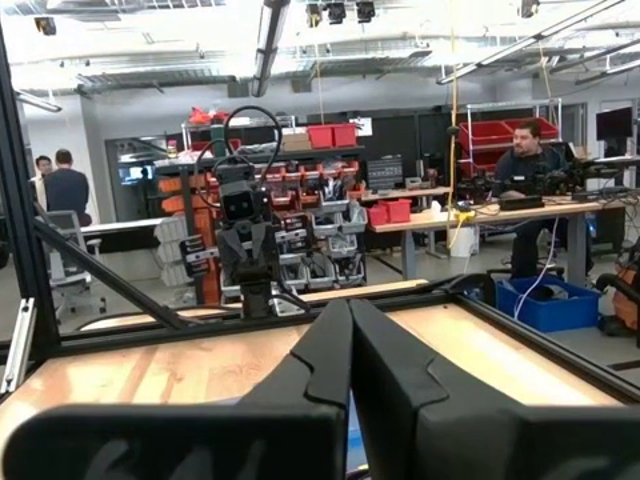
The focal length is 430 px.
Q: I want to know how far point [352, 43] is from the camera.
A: 14.6 ft.
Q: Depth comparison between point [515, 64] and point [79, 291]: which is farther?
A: Point [515, 64].
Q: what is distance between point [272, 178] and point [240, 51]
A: 9.4 ft.
